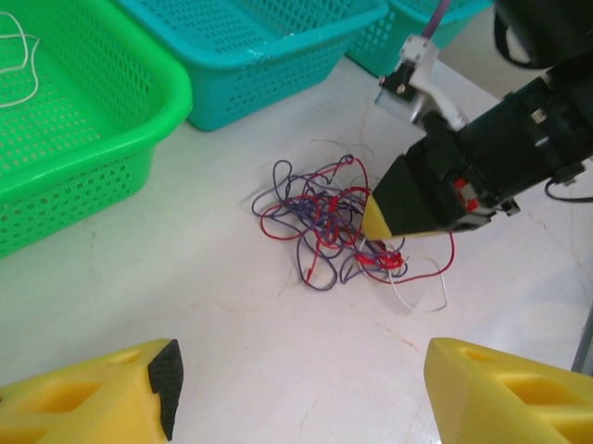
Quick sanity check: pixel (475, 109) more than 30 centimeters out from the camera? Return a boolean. True
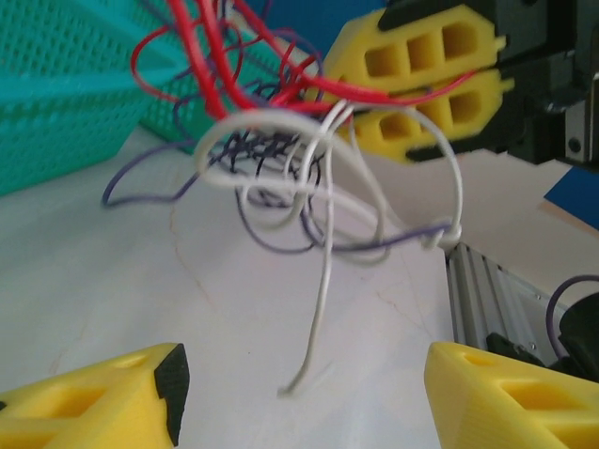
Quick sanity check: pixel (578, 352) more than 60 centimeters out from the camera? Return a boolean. False
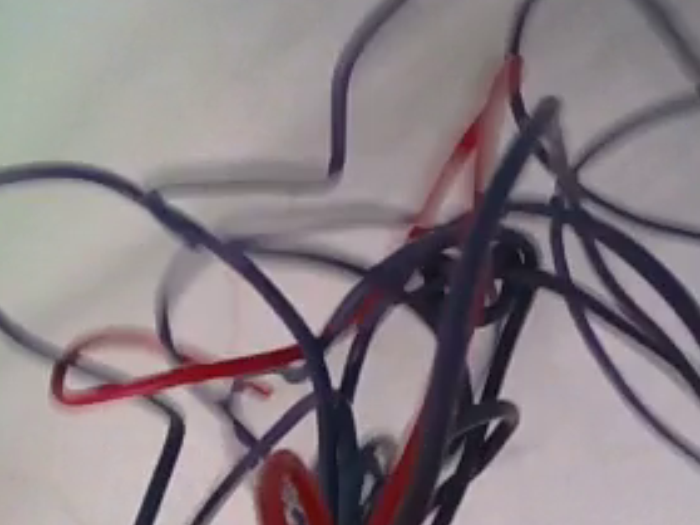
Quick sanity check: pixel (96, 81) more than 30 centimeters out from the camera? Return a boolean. False
